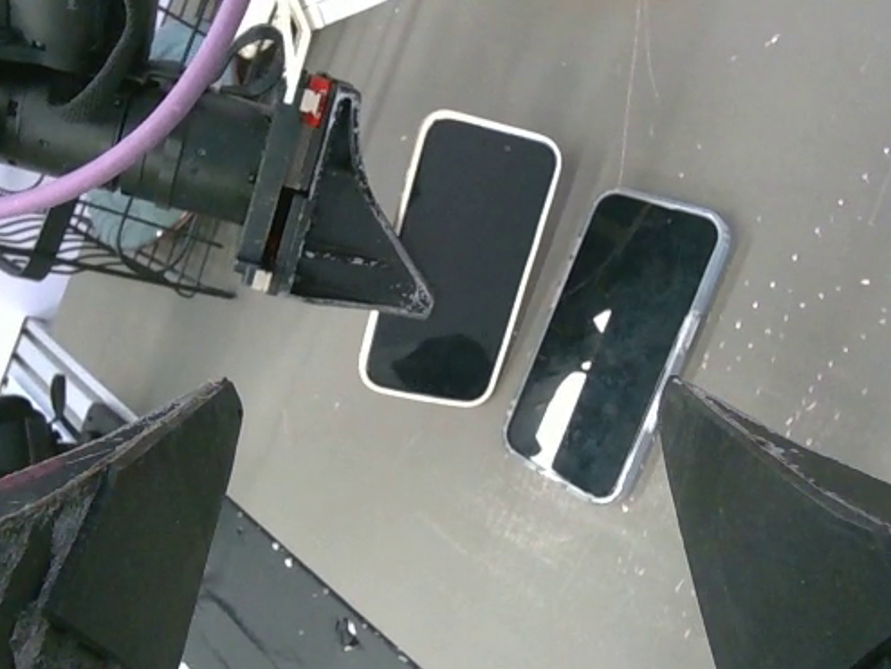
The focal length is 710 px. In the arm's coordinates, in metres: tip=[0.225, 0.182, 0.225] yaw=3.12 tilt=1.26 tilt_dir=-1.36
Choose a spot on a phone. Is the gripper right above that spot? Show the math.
Phone: pixel (480, 177)
Where the gripper would land: (732, 465)
Error right in the image ≈ -0.115 m
Error up in the image ≈ 0.165 m
Image right, in the arm's axes = (cos(yaw), sin(yaw)) = (cos(3.12), sin(3.12)) = (-1.000, 0.022)
Image up, in the arm's axes = (-sin(yaw), cos(yaw)) = (-0.022, -1.000)
Move = error right × image right + error up × image up = -0.115 × (-1.000, 0.022) + 0.165 × (-0.022, -1.000) = (0.111, -0.168) m
Goal = tip + move = (0.225, 0.182) + (0.111, -0.168) = (0.336, 0.014) m
Length of the move = √(0.111² + (-0.168)²) = 0.201 m
Lined up (within 0.02 m)? 0.201 ≥ 0.02, so no
